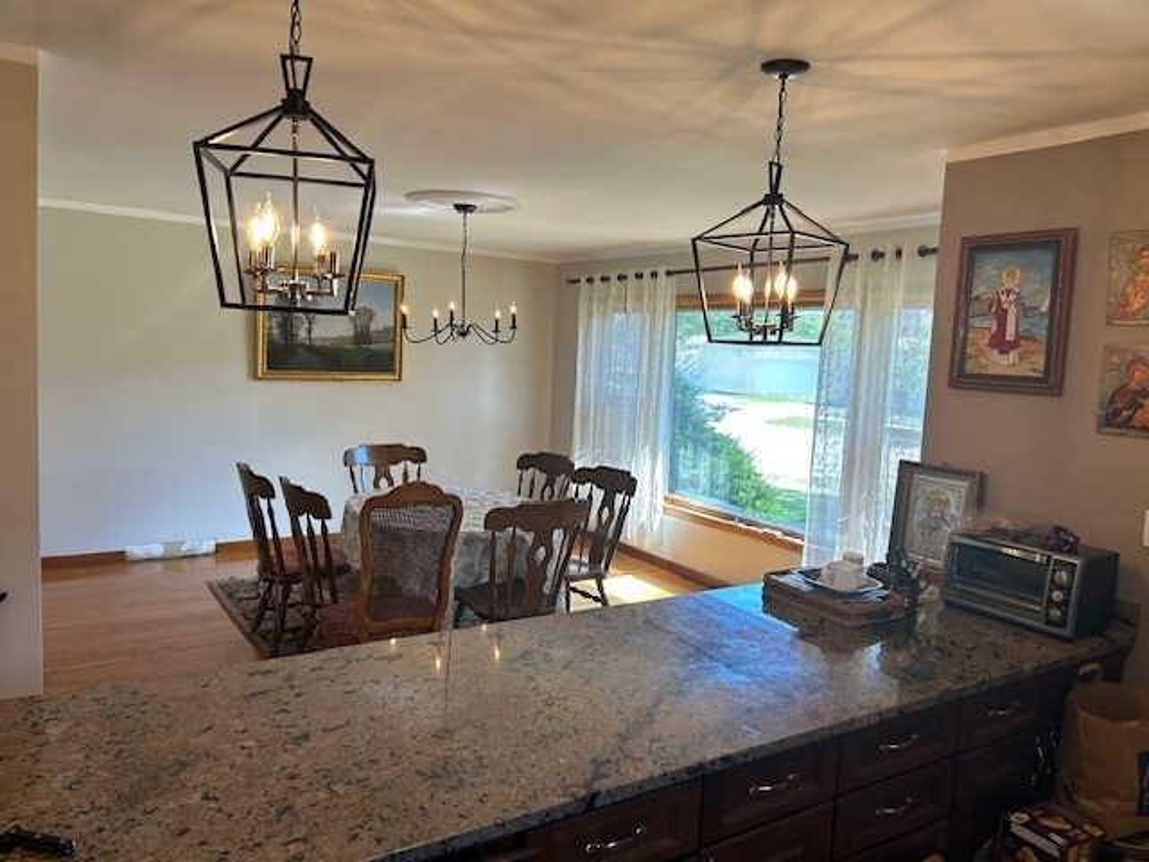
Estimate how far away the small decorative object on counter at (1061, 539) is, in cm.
235.7
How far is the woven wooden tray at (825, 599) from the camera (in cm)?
231.6
